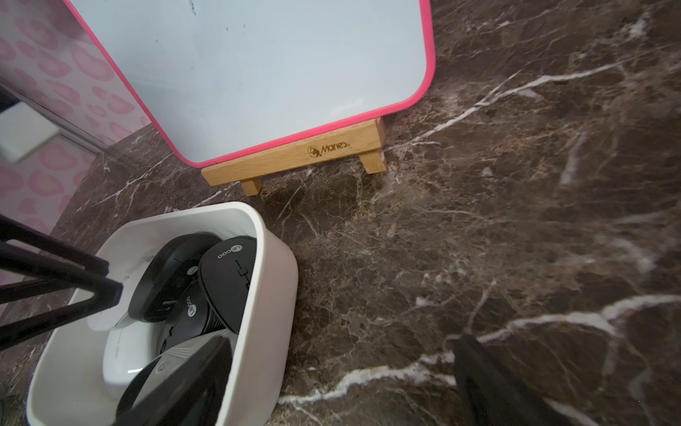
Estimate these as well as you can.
**Question:** Robot, how far are your fingertips from the white storage box at x=69, y=398?
**Answer:** About 26.8cm

**Question:** Check the wrist cam and decide if the hand goes up or down to aim at the wooden easel at x=358, y=138.
**Answer:** Up

**Question:** Is the wooden easel at x=358, y=138 rightward of where the gripper currently is? Answer yes or no.
**Answer:** Yes

**Question:** Compute the distance along the gripper's forward axis from the finger tips to the wooden easel at x=358, y=138.
**Answer:** About 12.4cm

